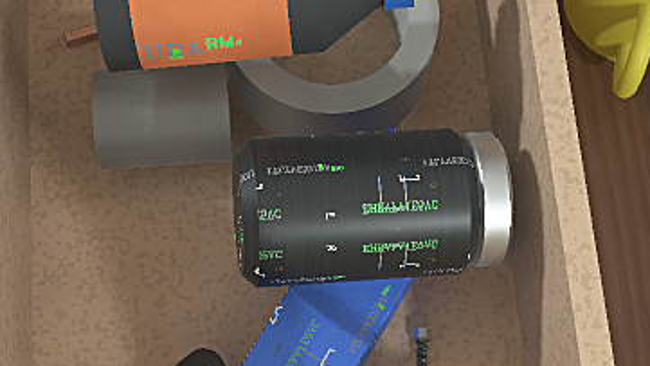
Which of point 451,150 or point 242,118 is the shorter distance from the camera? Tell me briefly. Point 451,150 and point 242,118 differ in depth, and the closer of them is point 451,150.
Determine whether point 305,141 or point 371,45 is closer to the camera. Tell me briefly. The nearer to the camera, of point 305,141 and point 371,45, is point 305,141.
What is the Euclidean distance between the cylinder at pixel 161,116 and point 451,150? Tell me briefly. Point 451,150 lies at a distance from the cylinder at pixel 161,116 of about 14.4 cm.
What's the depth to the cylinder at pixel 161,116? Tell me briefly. The cylinder at pixel 161,116 has a depth from the camera of 65.6 cm.
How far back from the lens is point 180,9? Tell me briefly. Point 180,9 is at a depth of 58.5 cm.
